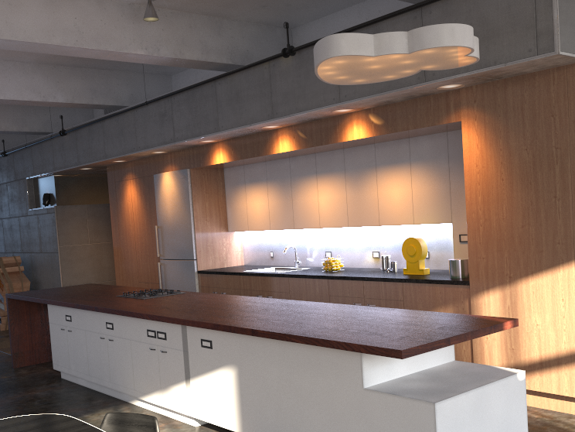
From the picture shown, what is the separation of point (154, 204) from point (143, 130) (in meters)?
1.32

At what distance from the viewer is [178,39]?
7.45m

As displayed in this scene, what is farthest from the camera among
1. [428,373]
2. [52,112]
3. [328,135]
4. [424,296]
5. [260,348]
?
[52,112]

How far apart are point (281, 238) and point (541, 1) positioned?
16.7 feet

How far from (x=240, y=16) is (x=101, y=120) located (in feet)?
10.6

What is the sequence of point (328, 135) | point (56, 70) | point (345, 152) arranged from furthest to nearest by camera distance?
1. point (56, 70)
2. point (345, 152)
3. point (328, 135)

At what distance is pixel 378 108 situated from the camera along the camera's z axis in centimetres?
670

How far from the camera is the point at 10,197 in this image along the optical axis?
1366 centimetres

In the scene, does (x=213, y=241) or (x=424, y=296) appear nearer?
(x=424, y=296)

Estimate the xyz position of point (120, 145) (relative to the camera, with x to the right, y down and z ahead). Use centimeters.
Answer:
(-237, -100, 986)

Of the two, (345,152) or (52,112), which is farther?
(52,112)

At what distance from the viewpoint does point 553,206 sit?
5311mm

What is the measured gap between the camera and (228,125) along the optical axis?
7.80 meters

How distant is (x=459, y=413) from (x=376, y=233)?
4.17 metres

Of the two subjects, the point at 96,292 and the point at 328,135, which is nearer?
the point at 328,135

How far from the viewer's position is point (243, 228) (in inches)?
372

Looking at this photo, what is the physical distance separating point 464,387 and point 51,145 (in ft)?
31.7

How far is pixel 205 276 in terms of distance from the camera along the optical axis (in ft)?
30.4

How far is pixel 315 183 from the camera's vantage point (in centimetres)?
826

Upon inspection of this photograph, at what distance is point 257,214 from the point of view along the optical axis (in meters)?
9.19

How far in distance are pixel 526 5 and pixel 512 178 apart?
1373 mm

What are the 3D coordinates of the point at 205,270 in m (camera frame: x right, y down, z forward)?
(-1.11, 0.74, 9.33)

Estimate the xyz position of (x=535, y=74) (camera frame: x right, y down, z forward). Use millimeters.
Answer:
(1944, -1102, 5387)
